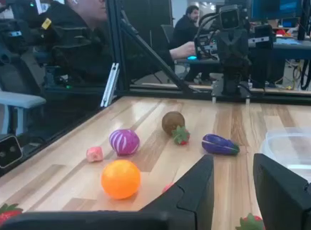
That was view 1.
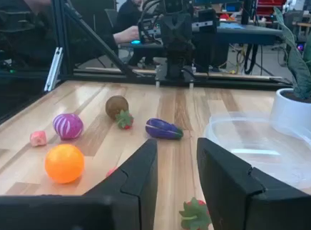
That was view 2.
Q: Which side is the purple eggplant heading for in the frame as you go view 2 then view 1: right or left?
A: right
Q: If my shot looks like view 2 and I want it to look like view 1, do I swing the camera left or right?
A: left
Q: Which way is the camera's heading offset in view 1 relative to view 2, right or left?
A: left
